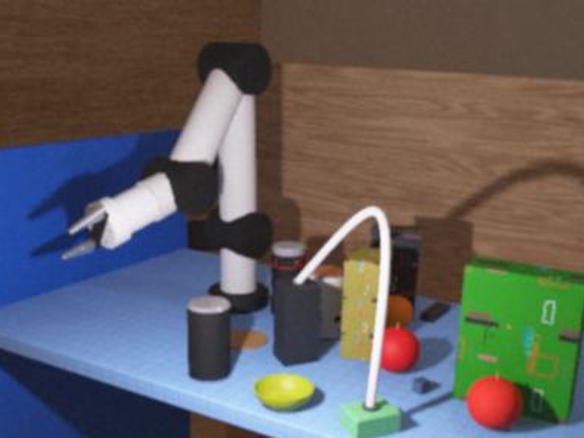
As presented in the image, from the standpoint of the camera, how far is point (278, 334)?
1.19 m

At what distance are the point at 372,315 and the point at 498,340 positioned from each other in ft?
0.76

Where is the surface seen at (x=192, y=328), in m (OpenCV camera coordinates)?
(-0.149, 0.164, 1.102)

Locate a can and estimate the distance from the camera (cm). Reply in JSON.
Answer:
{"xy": [329, 300], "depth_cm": 127.7}

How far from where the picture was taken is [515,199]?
1603 mm

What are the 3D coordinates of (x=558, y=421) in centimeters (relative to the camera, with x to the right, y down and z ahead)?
(37.9, 28.8, 100.5)

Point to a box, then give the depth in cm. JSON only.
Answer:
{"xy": [523, 332], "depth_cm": 100.8}

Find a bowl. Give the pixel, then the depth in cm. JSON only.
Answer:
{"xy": [283, 391], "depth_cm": 108.0}

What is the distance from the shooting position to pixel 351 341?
1210mm

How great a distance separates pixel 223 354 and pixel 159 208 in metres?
0.27

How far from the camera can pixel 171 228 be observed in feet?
5.97

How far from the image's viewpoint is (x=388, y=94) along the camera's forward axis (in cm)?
172.2

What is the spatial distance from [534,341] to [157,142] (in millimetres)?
1042

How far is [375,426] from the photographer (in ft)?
3.14

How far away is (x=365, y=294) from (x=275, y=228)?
31.32 inches

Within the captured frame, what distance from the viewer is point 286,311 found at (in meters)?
1.16

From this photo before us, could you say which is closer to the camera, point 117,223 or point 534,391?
point 534,391

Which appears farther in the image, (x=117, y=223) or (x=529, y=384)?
(x=117, y=223)

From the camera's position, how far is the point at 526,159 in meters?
1.58
